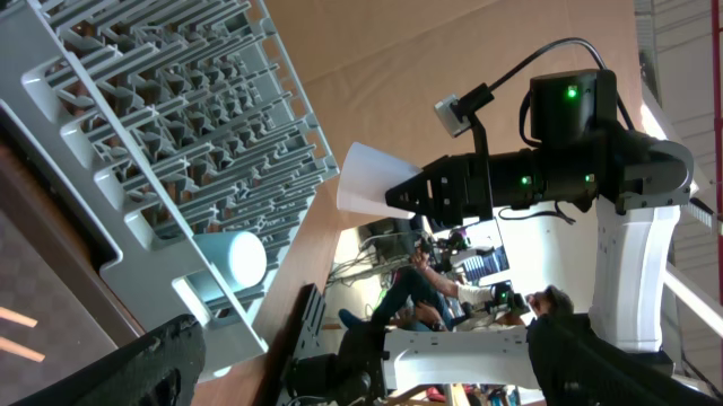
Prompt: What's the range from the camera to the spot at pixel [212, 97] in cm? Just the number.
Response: 56.4

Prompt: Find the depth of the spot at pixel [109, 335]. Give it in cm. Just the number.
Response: 31.7

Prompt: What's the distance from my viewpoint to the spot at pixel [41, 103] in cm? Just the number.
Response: 26.7

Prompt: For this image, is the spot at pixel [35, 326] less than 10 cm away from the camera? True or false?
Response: false

